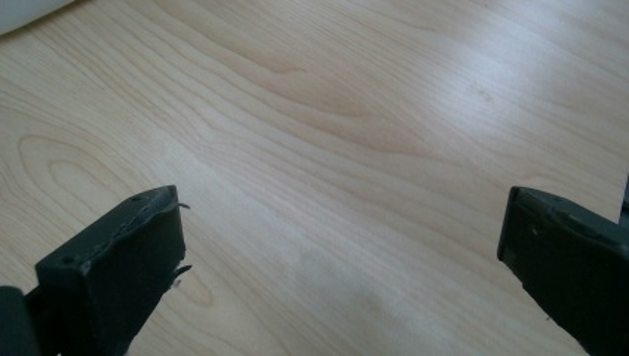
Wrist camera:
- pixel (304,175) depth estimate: 16.5 centimetres
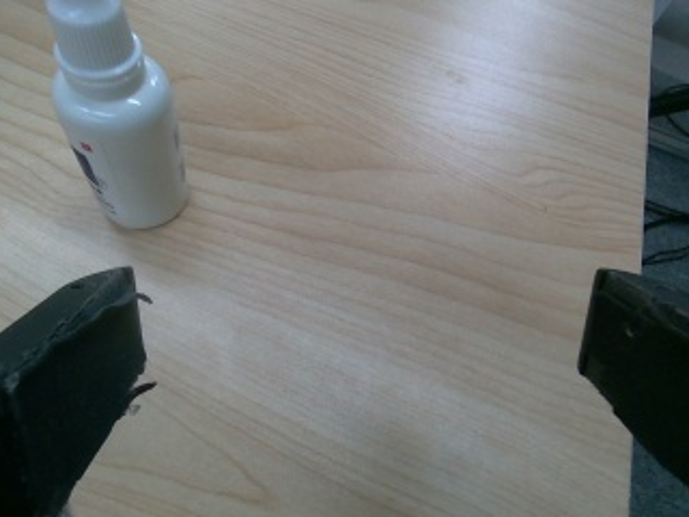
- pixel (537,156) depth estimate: 20.7 centimetres
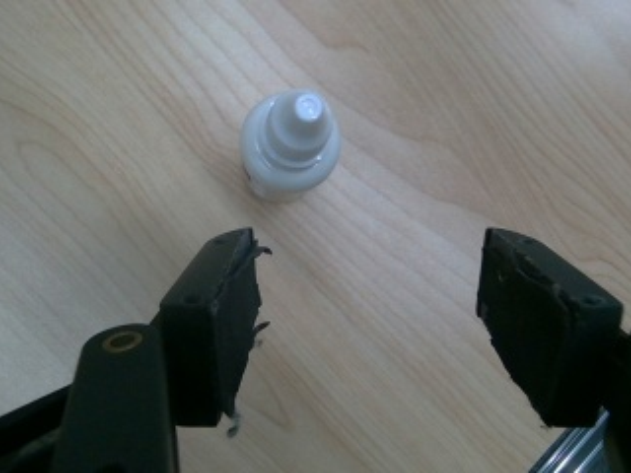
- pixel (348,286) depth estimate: 18.2 centimetres
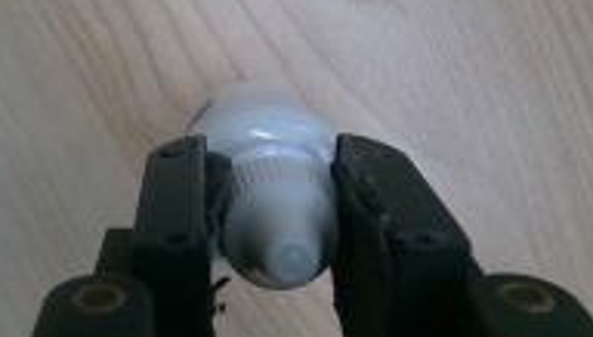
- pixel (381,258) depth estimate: 8.3 centimetres
